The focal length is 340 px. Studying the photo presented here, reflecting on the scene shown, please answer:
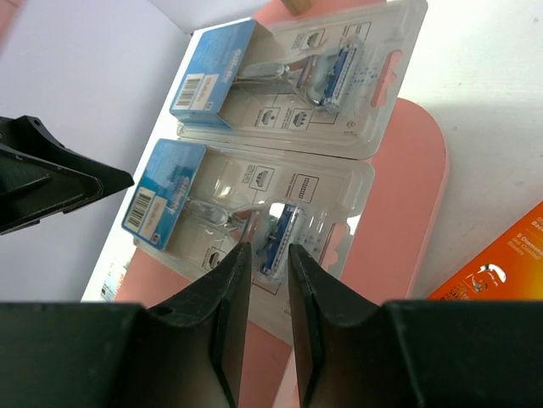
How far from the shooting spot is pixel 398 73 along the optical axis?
0.618ft

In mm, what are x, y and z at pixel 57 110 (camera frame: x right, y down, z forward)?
(-412, -180, 641)

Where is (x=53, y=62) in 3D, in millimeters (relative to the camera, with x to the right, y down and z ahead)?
(-406, -263, 619)

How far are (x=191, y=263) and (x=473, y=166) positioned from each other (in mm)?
283

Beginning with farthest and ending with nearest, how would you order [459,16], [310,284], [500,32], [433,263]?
[459,16] > [500,32] > [433,263] > [310,284]

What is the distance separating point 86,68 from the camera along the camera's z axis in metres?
0.661

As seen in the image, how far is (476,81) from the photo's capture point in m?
0.353

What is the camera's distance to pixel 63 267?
711 millimetres

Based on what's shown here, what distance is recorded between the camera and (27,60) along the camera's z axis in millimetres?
591

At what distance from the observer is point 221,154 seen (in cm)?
25.9

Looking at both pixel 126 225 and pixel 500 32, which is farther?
pixel 500 32

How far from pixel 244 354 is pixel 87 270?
69.3 cm

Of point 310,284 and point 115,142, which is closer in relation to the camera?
point 310,284

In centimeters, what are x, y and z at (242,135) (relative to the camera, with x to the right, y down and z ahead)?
(-2.1, -5.0, 25.1)

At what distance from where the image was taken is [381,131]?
0.183m

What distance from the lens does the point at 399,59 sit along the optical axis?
0.188 m

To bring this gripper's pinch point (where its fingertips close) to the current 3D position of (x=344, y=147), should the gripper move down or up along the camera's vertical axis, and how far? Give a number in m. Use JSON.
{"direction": "up", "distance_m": 0.050}

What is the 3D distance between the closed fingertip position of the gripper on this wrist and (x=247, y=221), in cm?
5.1

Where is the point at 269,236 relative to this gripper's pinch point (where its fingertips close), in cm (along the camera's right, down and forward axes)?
(0.3, 0.0, 4.0)

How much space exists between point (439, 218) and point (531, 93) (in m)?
0.146

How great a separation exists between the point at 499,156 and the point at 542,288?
12.9 cm

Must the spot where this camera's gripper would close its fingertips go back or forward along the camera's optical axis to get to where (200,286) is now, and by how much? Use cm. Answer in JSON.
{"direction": "back", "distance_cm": 5.7}

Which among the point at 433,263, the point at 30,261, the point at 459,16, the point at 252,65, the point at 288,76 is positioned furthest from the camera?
the point at 30,261

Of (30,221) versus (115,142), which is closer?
(30,221)

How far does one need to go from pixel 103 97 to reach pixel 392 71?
26.47 inches

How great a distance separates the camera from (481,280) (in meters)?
0.272

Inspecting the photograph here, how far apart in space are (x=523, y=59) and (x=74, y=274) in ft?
2.780
